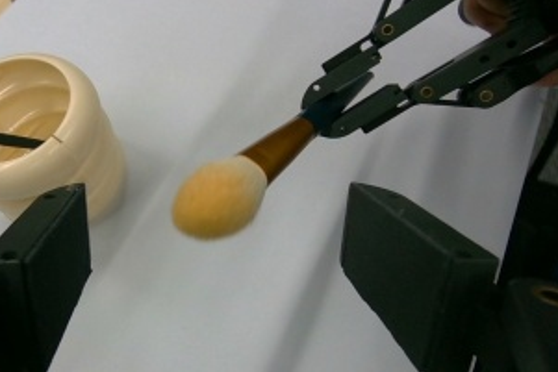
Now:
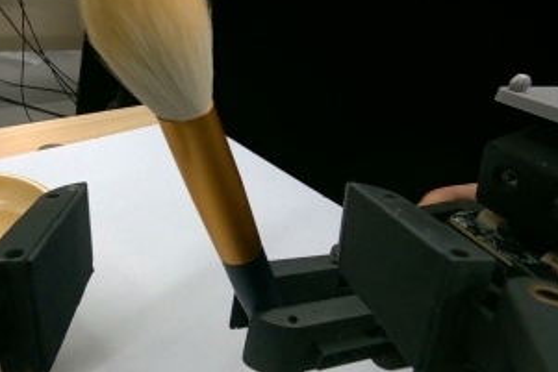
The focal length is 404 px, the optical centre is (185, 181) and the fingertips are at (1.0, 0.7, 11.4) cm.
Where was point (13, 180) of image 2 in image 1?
[10, 61]
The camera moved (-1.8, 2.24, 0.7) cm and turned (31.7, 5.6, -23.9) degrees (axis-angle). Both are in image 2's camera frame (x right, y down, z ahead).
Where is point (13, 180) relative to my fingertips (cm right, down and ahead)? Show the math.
In image 1: (10, 61)
Lens distortion: small
With the camera's turn undone = (10, 61) rotated by (-31.7, -5.6, 23.9) degrees = (-10, 214)
Parallax in y = 214 - 180 = 34 px
Pixels from centre = 214 - 181 = 33 px
Depth = (focal length · move down - pixels from centre · move ahead) / parallax = (404 · 2.24 - 33 · 0.7) / 34 = (904.96 - 23.1) / 34 = 881.86 / 34 = 25.9 cm
Right of the camera = (x - centre x) · depth / focal length = (13 - 185) · 25.9 / 404 = -11.0 cm
Down from the camera = (y - centre y) · depth / focal length = (180 - 181) · 25.9 / 404 = -0.1 cm
Offset = (right, down, depth) - fingertips = (-11.0, -0.1, 25.9) - (1.0, 0.7, 11.4) = (-12.0, -0.8, 14.5) cm
Is that point where the fingertips would close? no
